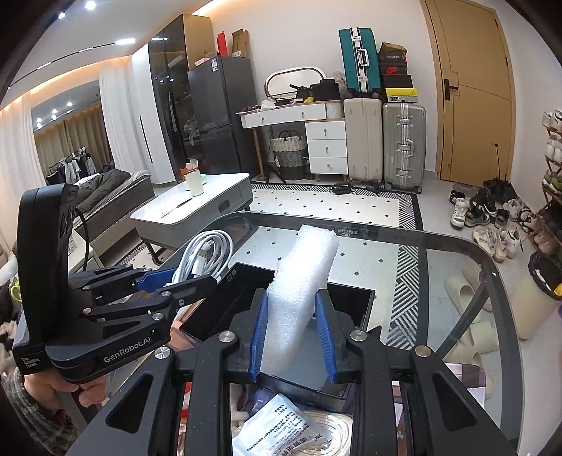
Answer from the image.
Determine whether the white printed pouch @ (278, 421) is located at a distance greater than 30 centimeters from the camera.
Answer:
nope
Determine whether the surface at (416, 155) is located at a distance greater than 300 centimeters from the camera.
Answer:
nope
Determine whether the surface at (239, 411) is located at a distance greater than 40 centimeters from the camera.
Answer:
nope
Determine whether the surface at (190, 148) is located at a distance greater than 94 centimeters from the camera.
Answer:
yep
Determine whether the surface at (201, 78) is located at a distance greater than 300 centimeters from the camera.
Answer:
nope
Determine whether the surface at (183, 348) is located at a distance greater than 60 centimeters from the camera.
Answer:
nope
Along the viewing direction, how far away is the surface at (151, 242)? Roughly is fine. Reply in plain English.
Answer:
The depth is 102 centimeters.
